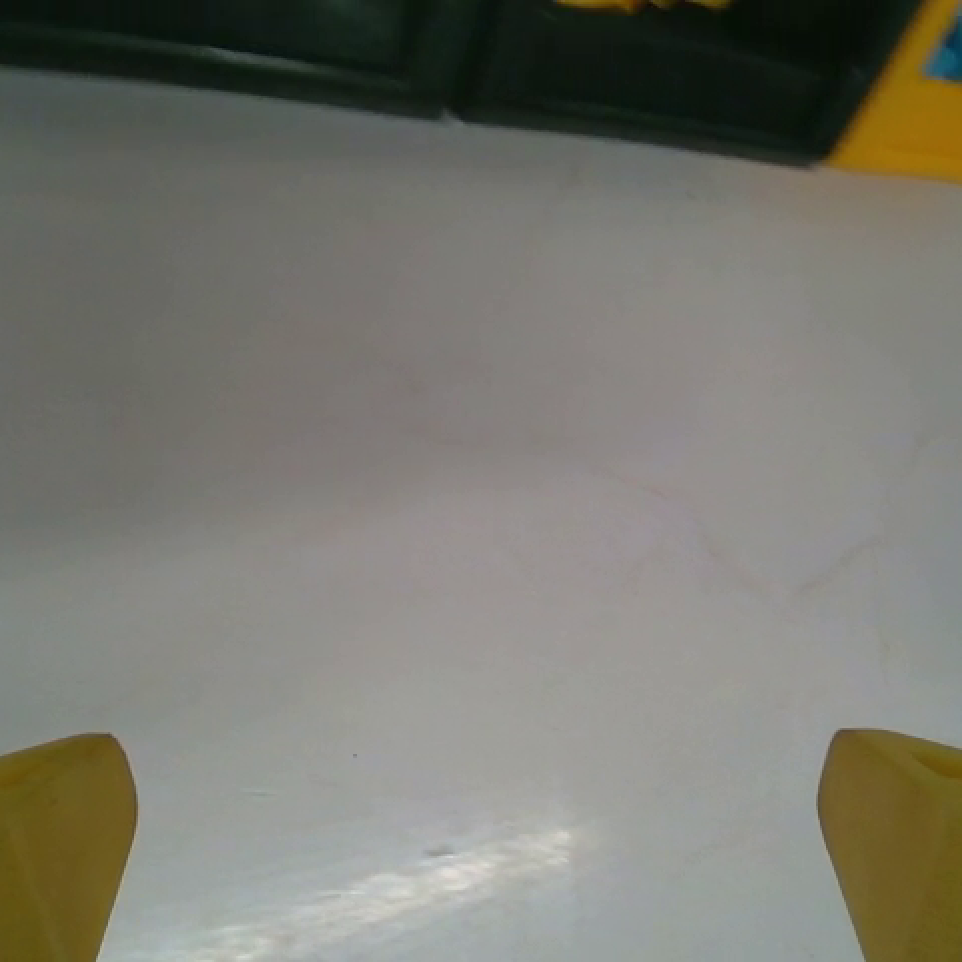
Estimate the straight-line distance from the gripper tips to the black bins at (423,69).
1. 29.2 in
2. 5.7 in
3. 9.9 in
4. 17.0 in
2.

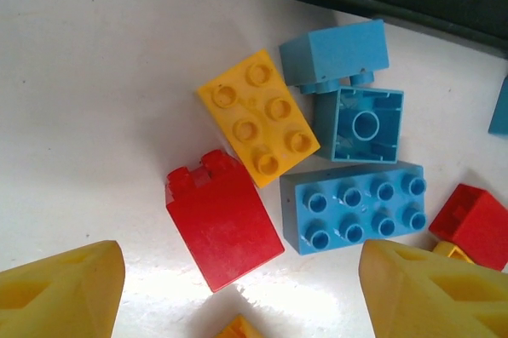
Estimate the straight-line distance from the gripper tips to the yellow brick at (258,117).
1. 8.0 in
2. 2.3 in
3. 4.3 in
2.

